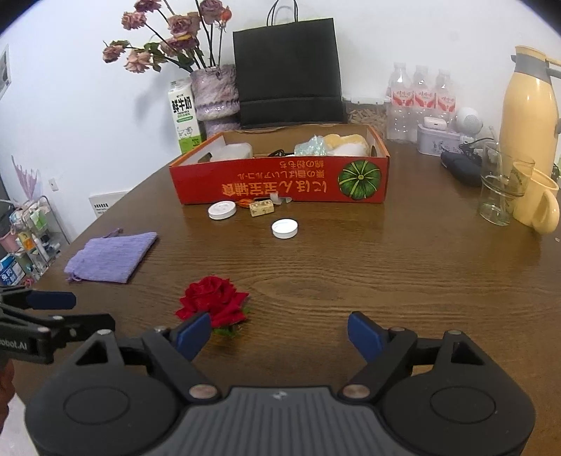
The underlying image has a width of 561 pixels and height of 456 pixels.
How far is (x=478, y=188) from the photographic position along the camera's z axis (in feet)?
1.221

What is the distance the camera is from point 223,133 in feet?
1.771

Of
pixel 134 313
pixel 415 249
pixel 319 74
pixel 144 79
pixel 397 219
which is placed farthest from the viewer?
pixel 144 79

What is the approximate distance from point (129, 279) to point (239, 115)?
1.775 feet

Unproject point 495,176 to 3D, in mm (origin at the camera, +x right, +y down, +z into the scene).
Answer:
(312, -112, 271)

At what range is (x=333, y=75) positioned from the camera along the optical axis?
47.9cm

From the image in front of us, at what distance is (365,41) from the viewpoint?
483 mm

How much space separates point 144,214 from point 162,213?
43 mm

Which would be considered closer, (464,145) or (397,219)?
(397,219)

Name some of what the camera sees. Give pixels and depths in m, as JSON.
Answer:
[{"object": "rose", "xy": [214, 303], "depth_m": 0.201}, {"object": "box", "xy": [281, 186], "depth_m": 0.360}, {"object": "beige block", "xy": [261, 208], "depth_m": 0.350}]

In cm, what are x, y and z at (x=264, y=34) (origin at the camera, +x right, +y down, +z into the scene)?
(-4.0, -51.3, 45.2)

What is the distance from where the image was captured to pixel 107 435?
0.034m

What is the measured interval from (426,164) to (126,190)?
1.137 m

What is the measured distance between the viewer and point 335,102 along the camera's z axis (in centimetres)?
52.1

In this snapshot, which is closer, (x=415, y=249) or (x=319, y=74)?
(x=415, y=249)

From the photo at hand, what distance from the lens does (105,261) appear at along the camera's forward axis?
0.304 metres

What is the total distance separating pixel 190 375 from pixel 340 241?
25.1cm

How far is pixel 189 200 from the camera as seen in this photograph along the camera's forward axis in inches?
15.99
